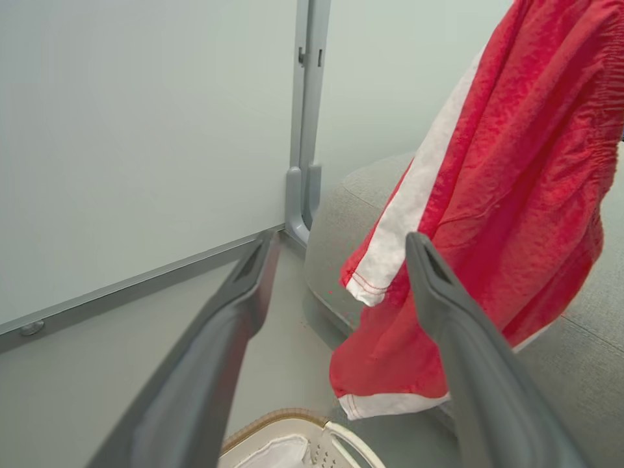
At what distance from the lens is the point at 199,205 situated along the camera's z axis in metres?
0.676

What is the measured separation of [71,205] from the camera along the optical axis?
1.720 feet

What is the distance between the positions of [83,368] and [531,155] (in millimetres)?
717

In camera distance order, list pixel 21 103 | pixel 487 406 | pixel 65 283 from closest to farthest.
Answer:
pixel 487 406 < pixel 21 103 < pixel 65 283

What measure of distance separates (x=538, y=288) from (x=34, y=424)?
695mm

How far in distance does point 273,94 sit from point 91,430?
2.179ft

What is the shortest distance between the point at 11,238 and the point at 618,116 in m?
0.718

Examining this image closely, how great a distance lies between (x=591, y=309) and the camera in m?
0.316

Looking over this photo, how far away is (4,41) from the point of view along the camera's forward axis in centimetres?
38.0

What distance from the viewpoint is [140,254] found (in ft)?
2.122

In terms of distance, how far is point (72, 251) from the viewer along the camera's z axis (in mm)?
561

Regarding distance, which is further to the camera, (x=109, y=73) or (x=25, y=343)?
(x=25, y=343)

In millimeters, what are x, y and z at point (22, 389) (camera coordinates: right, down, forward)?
(-477, 257, 531)

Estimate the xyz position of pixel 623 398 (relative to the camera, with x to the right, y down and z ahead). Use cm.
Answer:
(30.7, 16.3, 28.4)

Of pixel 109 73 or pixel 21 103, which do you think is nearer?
pixel 21 103

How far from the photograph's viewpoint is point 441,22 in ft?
2.817

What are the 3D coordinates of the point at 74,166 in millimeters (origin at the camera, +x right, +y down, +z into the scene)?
(-367, -104, 500)

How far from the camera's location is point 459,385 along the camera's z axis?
69 millimetres

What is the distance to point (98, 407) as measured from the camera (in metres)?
0.521

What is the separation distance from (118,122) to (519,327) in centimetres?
59.7

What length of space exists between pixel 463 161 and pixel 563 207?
0.069 metres

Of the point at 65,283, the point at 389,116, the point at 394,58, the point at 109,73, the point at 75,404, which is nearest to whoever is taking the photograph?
the point at 109,73
